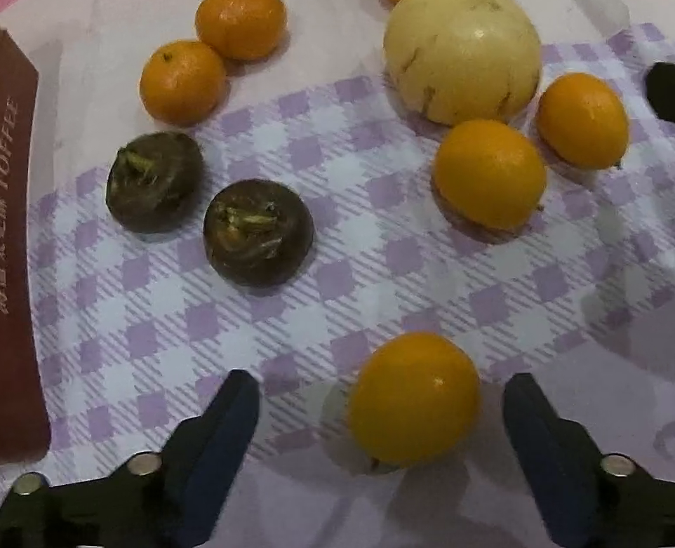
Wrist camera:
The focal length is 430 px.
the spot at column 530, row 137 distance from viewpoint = 16.2 cm
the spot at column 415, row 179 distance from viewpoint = 16.1 cm
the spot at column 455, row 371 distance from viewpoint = 11.4 cm
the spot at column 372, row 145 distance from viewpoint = 16.6 cm
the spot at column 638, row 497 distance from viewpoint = 5.7 cm
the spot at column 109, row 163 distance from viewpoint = 17.6 cm
